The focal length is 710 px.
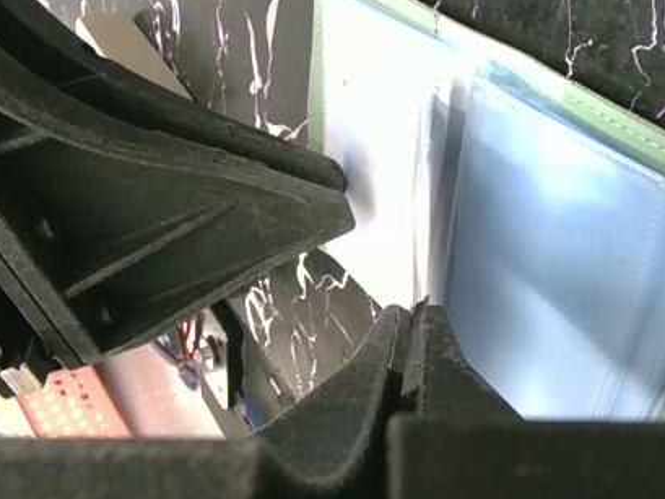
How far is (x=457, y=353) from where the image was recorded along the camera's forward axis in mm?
111

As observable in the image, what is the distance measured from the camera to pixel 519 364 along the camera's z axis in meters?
0.174

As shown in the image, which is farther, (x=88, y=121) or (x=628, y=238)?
(x=88, y=121)

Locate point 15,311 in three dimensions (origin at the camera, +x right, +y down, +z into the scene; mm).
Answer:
(-79, 16, 193)

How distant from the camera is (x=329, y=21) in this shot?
212mm

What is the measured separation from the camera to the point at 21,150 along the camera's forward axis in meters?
0.172

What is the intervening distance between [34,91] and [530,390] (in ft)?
0.438

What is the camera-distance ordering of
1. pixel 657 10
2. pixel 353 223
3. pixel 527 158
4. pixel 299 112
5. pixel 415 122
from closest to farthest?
pixel 657 10
pixel 527 158
pixel 415 122
pixel 353 223
pixel 299 112

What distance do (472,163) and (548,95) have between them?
0.093ft

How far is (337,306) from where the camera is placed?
0.277 m

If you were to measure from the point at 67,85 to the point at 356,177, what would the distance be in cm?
8.2

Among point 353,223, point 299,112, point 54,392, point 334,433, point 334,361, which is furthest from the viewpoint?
point 54,392

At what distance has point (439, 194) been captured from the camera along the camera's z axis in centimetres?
18.5

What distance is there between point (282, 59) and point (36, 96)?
114 millimetres

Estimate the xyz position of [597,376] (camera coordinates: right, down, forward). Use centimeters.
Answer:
(5.9, 2.8, 15.1)

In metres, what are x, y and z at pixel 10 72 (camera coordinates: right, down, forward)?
(-0.068, -0.038, 0.163)

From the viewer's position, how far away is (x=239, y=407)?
430mm

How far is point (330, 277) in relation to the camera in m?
0.276

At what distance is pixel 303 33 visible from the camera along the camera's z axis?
0.800 feet

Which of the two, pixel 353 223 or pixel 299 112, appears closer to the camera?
pixel 353 223

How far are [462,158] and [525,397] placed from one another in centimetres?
6.3

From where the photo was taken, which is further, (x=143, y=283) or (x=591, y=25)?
(x=143, y=283)

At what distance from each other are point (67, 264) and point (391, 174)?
0.285 ft
